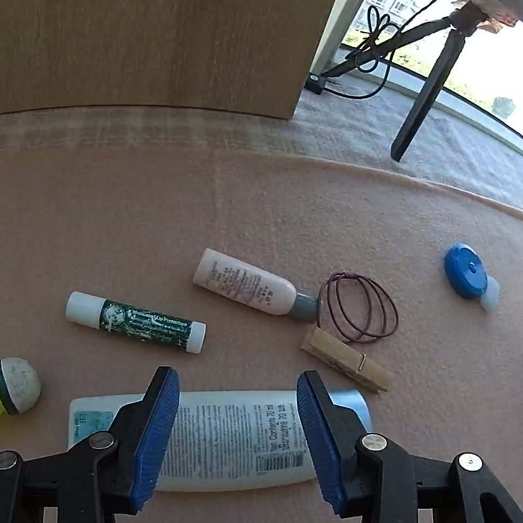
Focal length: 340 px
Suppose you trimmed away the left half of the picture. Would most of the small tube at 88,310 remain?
no
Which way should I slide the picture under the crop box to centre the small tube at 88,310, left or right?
right
